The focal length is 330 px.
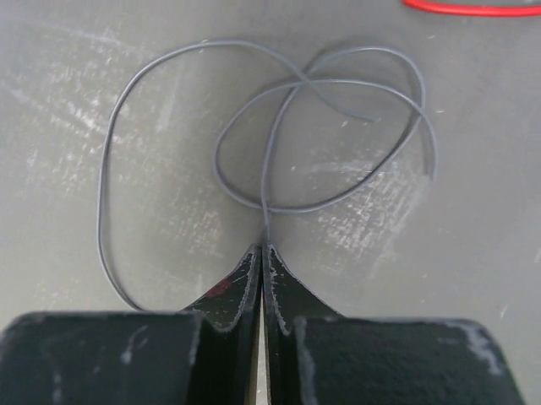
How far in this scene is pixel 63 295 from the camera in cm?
15.8

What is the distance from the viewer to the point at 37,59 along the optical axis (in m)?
0.128

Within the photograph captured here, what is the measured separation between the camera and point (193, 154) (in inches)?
5.47

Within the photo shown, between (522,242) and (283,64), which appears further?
(522,242)

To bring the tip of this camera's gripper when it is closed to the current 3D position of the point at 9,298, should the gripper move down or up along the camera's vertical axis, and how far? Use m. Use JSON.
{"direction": "down", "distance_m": 0.025}

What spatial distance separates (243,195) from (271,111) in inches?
1.46

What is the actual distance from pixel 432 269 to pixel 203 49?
139mm

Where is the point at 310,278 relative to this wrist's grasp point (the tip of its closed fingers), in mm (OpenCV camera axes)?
(23, 14, 6)

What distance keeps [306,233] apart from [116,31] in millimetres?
112

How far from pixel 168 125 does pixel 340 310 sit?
115 mm

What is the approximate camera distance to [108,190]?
0.469 feet

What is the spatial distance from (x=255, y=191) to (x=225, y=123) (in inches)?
1.23

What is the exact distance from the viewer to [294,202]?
145mm

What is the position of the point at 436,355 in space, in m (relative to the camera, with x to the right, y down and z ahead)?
(0.016, 0.014, 0.031)

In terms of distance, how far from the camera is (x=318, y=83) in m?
0.131

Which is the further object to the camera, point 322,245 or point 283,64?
point 322,245

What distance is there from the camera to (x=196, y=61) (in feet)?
0.422

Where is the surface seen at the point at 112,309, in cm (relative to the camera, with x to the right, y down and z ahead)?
(-7.7, 5.1, 16.0)

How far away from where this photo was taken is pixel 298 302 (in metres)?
0.083

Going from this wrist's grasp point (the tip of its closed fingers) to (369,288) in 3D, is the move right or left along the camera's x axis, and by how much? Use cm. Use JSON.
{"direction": "right", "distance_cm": 5.1}

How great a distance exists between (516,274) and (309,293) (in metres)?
0.125

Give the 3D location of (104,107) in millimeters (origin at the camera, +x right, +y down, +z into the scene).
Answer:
(-67, -40, 133)

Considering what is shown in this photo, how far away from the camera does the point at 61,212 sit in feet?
0.478

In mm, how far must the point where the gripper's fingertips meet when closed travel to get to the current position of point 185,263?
36
